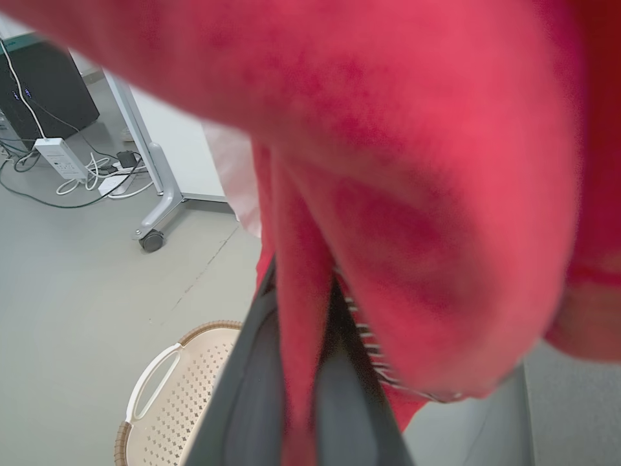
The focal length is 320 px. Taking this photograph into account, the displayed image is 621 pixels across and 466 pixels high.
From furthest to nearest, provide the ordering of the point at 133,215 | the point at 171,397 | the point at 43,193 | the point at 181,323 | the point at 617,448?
the point at 43,193, the point at 133,215, the point at 181,323, the point at 171,397, the point at 617,448

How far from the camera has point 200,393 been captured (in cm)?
51.9

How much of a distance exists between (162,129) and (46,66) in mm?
1389

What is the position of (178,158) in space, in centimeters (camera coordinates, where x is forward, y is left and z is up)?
(86.9, 37.1, 20.8)

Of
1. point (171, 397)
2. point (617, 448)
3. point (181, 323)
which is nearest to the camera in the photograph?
point (617, 448)

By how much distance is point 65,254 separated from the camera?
90.4 centimetres

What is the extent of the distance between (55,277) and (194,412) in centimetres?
63.0

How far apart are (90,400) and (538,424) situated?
2.347ft

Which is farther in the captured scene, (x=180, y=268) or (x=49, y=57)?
(x=49, y=57)

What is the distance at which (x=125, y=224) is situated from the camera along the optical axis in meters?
0.99

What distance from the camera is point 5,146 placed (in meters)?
1.51

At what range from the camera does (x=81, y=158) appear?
1.49m

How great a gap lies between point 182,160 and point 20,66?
133.6cm

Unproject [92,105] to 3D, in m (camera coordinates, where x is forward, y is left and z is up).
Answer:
(1.886, 1.361, 0.797)

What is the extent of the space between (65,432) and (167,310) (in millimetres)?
279

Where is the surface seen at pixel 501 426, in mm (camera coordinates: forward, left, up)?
(483, -294, -300)

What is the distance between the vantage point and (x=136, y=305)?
2.417 feet

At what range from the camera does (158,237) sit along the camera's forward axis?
869 mm

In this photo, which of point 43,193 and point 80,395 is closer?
point 80,395

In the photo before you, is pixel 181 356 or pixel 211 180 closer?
pixel 181 356

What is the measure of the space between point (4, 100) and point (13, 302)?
1.20 meters

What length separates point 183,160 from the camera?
86.6 centimetres

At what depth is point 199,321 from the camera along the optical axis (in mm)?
682
